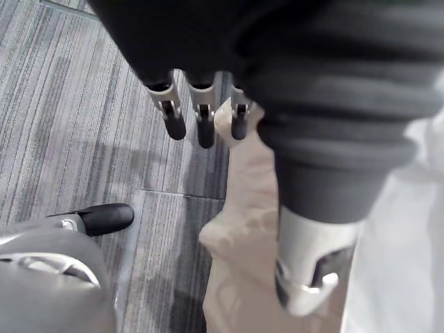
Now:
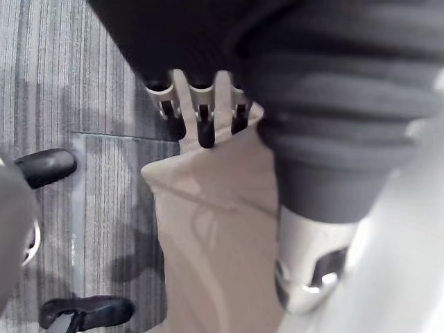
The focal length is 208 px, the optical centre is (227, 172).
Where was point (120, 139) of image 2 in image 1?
[173, 196]
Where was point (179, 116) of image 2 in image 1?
on the gripper
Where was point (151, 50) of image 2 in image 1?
on the gripper
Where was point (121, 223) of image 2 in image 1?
[162, 277]
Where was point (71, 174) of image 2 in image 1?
[128, 227]
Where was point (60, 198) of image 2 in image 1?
[114, 249]
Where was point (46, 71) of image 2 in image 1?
[122, 137]
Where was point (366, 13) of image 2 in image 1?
on the gripper
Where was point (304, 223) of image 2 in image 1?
on the gripper
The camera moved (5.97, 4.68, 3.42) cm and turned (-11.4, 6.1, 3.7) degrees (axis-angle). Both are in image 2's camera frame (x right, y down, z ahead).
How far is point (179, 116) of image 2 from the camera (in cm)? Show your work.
Same point in image 1: it moves with the camera, so can't triangulate
Depth by eye ≈ 15.0 cm
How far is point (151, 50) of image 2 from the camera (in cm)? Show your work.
Same point in image 1: it moves with the camera, so can't triangulate
Depth by eye ≈ 7.4 cm
